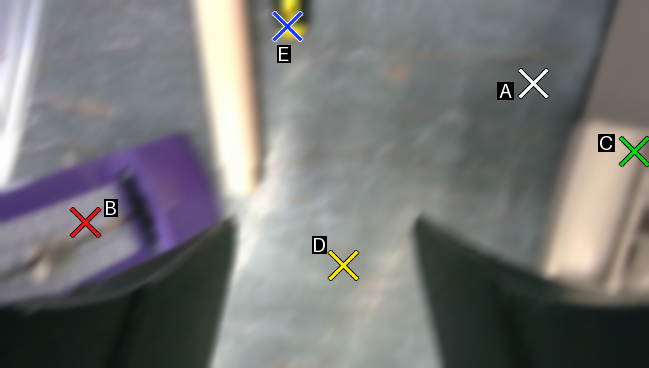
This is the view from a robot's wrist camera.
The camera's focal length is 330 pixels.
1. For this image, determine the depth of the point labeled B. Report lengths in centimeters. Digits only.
17.2
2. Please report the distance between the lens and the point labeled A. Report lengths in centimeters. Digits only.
25.4
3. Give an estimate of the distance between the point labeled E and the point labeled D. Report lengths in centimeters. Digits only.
19.0
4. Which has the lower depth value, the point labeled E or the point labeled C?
point labeled C
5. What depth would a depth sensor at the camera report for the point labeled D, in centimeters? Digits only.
28.2
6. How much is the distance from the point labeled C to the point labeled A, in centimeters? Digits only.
10.6
